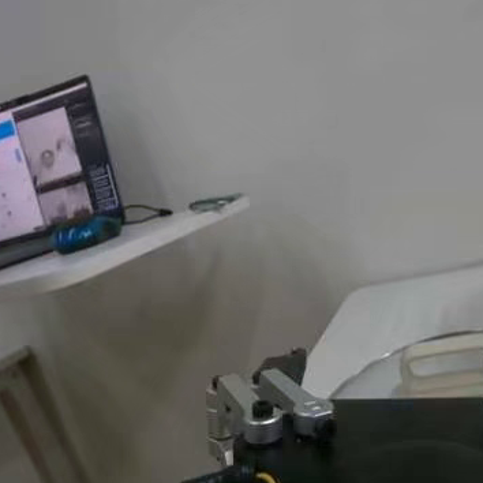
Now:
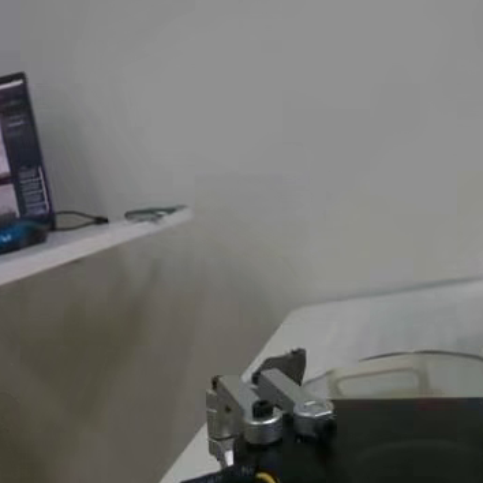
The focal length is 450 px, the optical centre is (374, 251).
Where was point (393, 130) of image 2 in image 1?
[445, 104]
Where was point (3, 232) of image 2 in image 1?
[84, 228]
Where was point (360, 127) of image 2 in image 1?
[411, 103]
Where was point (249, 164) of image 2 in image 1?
[301, 149]
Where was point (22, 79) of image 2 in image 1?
[86, 82]
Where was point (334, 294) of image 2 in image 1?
[391, 274]
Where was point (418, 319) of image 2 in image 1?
[480, 297]
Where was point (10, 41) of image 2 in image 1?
[72, 46]
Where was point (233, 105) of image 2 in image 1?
[283, 91]
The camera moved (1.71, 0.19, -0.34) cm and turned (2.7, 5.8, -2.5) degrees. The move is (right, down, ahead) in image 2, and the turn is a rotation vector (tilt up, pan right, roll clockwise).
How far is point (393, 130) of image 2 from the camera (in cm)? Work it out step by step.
Same point in image 1: (445, 104)
Lens distortion: small
With the camera's turn undone = (445, 104) rotated by (-2.7, -5.8, 2.5) degrees = (404, 131)
Shift in x = 404 - 393 = 11 px
Pixels from centre = 404 - 374 = 30 px
Depth = (focal length * move right - pixels from centre * move ahead) / shift = (450 * 1.71 - 30 * (-0.34)) / 11 = (769.5 - (-10.2)) / 11 = 779.7 / 11 = 70.9 cm
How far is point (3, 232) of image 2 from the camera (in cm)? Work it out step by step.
Same point in image 1: (84, 228)
Lens distortion: too large to triangulate
Estimated depth ≈ 49.2 cm
